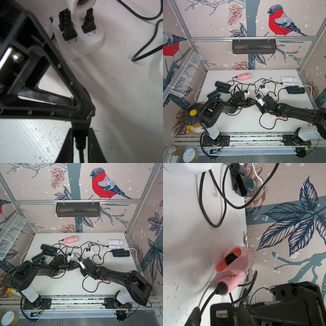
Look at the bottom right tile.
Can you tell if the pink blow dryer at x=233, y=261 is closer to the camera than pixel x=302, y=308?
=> No
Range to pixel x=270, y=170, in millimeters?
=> Looks like 588 millimeters.
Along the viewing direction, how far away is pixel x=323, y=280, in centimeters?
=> Maybe 67.0 centimeters.
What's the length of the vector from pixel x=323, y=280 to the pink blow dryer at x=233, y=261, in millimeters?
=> I'd say 590 millimeters.
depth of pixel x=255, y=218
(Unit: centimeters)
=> I'd say 66.0 centimeters.
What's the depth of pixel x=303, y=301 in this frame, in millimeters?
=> That's 132 millimeters.
